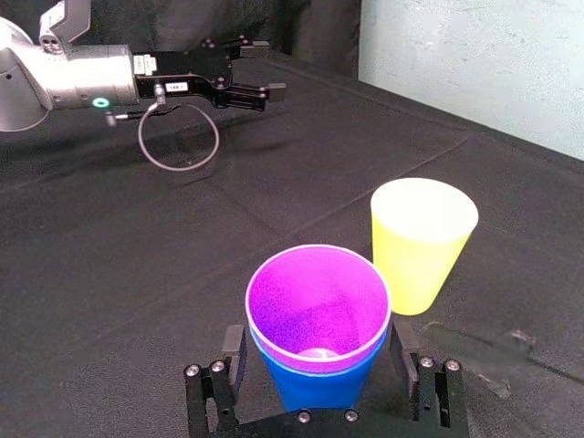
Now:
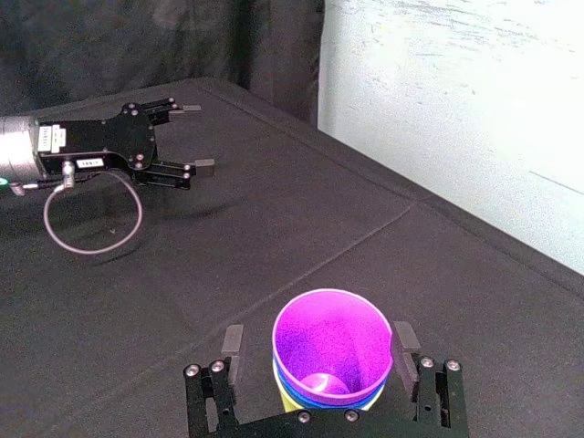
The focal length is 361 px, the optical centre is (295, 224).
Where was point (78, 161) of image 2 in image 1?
[166, 85]
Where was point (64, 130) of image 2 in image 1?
[154, 59]
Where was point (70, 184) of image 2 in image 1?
[162, 103]
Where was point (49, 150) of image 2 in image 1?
[144, 73]
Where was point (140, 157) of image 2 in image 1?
[221, 79]
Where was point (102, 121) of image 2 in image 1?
[185, 52]
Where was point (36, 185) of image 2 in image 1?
[126, 116]
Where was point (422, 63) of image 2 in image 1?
[466, 18]
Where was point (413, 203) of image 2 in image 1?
[469, 135]
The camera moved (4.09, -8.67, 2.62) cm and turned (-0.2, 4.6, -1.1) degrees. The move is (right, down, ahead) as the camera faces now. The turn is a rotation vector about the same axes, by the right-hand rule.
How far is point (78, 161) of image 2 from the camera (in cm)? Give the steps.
In image 1: (166, 85)
Lens distortion: small
Corrected for the turn = (166, 85) rotated by (0.2, -4.6, 1.1) degrees = (135, 76)
Shift in y = 76 − 161 = -85 px
Pixels from centre = 76 − 224 = -148 px
Depth = (focal length × move down − pixels from centre × move ahead) ÷ shift = (361 × (-8.67) − (-148) × 2.62) ÷ (-85) = (-3129.87 − (-387.76)) ÷ (-85) = -2742.11 ÷ (-85) = 32.3 cm
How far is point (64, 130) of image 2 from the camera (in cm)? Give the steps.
In image 1: (154, 59)
Lens distortion: small
Corrected for the turn = (154, 59) rotated by (0.2, -4.6, 1.1) degrees = (123, 49)
Shift in y = 49 − 130 = -81 px
Pixels from centre = 49 − 224 = -175 px
Depth = (focal length × move down − pixels from centre × move ahead) ÷ shift = (361 × (-8.67) − (-175) × 2.62) ÷ (-81) = (-3129.87 − (-458.5)) ÷ (-81) = -2671.37 ÷ (-81) = 33.0 cm
